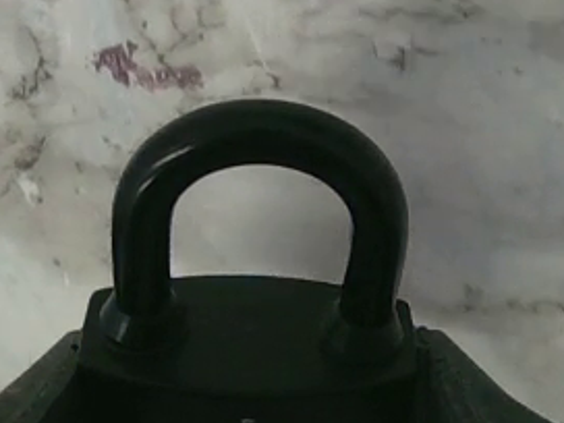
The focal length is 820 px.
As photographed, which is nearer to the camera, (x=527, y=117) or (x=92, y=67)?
(x=527, y=117)

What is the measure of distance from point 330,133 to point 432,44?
0.06 meters

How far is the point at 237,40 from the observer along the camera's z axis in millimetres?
166

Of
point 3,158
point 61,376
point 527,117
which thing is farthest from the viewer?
point 3,158

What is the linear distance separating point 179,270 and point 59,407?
9.4 cm

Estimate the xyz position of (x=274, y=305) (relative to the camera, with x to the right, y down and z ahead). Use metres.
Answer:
(-0.001, 0.016, 0.134)

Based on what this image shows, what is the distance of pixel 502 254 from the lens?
0.555 ft

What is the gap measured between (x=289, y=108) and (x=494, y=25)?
60mm

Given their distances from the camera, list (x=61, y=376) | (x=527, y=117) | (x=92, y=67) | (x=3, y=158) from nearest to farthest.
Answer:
(x=61, y=376) → (x=527, y=117) → (x=92, y=67) → (x=3, y=158)

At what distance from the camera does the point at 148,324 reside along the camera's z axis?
0.12m

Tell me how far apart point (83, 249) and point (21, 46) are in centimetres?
5.3

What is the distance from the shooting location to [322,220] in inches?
7.11

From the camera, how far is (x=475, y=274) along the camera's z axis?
0.17 metres

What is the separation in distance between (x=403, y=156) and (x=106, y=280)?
8.9 cm

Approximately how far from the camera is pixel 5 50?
0.613 ft

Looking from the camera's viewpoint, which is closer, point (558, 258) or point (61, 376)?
point (61, 376)

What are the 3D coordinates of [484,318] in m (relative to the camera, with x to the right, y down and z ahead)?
(0.045, 0.024, 0.179)

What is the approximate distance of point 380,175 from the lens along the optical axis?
10.9cm

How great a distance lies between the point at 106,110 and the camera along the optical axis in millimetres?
186

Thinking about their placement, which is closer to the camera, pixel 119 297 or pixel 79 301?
pixel 119 297

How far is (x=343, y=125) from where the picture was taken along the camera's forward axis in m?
0.11

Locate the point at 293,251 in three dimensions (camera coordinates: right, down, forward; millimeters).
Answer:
(3, 9, 187)
